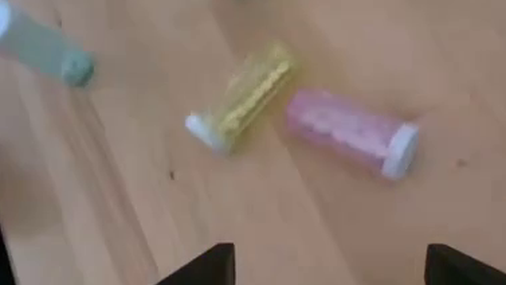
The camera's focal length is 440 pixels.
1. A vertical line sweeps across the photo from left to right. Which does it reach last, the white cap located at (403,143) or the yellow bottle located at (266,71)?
the white cap
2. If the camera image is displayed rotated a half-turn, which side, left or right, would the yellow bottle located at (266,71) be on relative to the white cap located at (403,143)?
right
